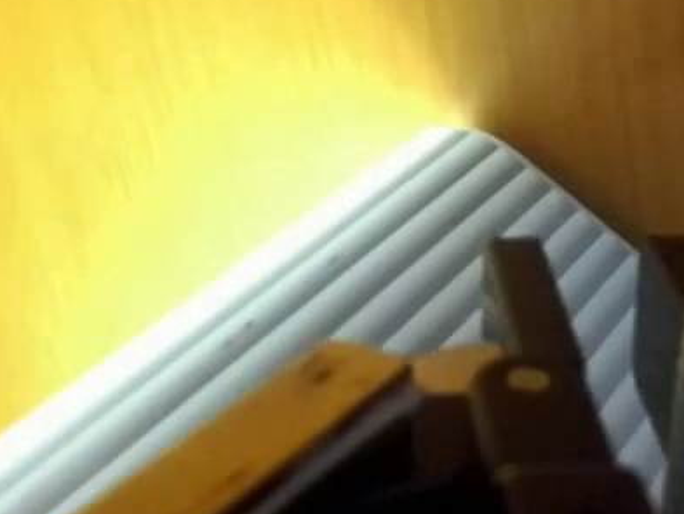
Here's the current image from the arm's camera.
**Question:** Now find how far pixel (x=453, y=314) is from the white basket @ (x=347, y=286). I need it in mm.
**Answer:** 18

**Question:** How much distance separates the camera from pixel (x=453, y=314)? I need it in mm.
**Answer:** 207

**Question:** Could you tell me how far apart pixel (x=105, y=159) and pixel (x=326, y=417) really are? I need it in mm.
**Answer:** 217

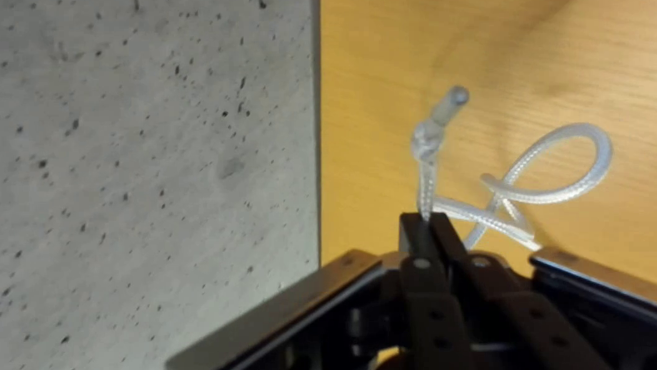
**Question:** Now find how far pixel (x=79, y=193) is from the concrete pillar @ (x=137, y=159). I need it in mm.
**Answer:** 34

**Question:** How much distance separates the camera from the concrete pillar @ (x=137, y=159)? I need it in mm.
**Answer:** 238

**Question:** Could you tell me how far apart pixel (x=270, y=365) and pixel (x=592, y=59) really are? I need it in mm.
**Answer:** 258

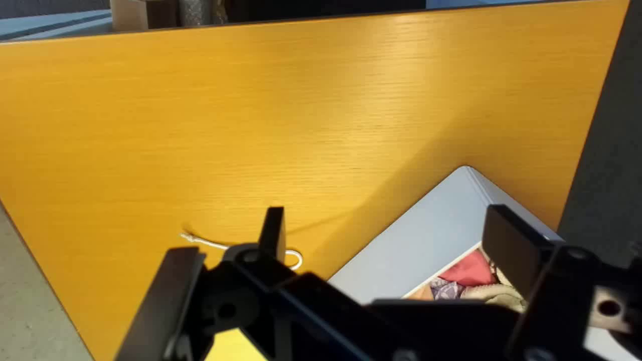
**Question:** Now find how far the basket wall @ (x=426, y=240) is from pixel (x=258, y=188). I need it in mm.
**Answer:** 259

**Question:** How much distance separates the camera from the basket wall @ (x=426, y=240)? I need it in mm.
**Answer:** 485

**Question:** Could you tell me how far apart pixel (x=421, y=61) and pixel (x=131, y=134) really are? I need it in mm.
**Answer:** 418

